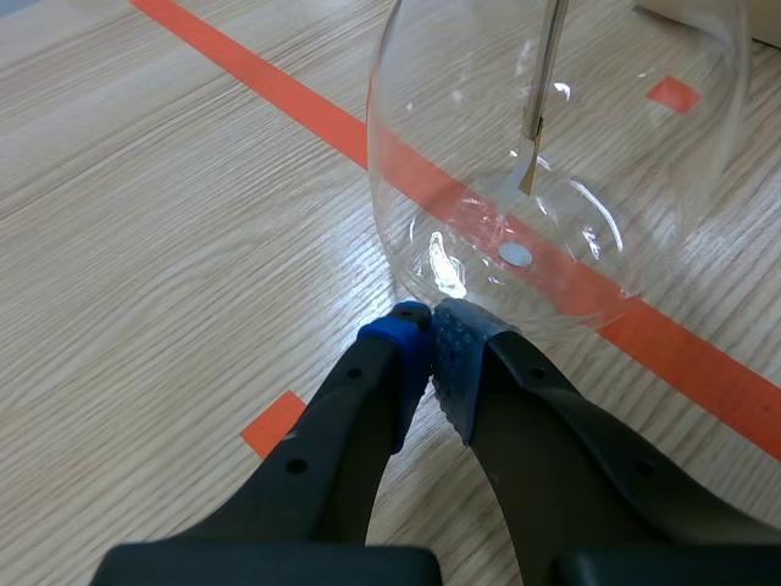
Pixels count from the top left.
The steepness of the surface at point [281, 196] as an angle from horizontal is 0°.
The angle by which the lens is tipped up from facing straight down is 35°.
